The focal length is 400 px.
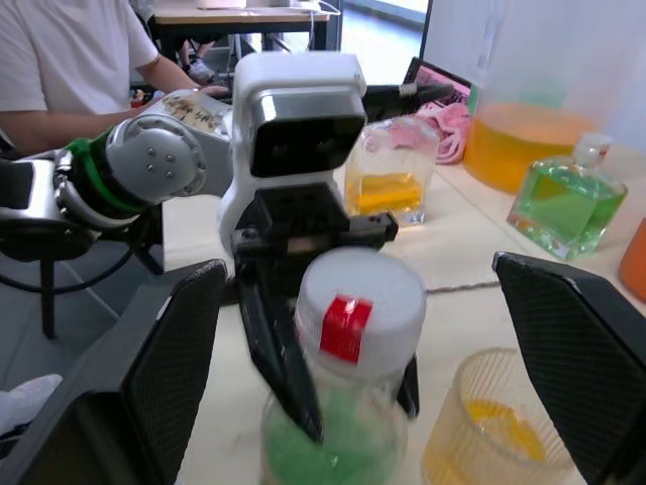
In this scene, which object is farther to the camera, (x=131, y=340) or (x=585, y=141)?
(x=585, y=141)

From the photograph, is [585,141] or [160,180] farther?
[585,141]

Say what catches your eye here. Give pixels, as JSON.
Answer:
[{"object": "little yellow liquid", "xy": [498, 422]}]

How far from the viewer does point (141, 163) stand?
24.6 cm

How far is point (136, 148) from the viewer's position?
0.24 metres

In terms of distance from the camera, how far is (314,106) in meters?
0.14

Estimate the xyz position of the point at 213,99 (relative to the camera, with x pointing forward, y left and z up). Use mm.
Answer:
(260, 72, 92)

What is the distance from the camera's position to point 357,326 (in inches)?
4.19

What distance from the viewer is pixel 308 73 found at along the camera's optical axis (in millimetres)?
139

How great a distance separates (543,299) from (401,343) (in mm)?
42

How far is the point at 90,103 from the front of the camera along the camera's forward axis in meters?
0.89

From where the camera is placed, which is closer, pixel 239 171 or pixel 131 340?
pixel 131 340

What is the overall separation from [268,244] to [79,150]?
6.85 inches

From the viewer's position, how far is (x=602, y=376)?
6.5cm

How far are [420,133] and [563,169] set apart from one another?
6.37 inches

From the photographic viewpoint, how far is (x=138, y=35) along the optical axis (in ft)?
3.22

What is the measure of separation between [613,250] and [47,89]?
3.529ft

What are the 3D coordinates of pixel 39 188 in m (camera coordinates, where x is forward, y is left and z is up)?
(0.274, 0.198, 0.036)
